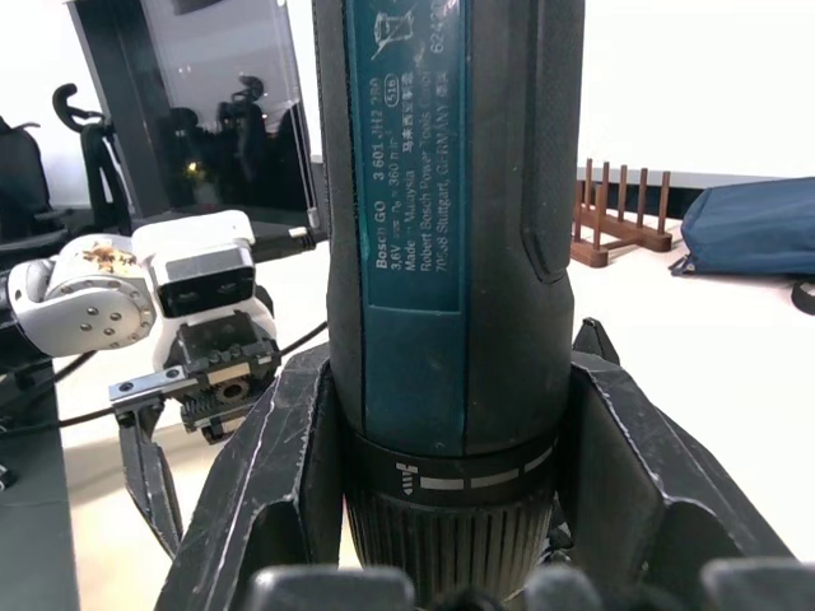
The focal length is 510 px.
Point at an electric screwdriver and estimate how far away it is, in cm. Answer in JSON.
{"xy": [451, 96], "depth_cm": 5.8}
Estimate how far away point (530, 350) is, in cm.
6.6
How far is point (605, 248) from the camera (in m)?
0.596
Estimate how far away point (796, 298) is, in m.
0.452
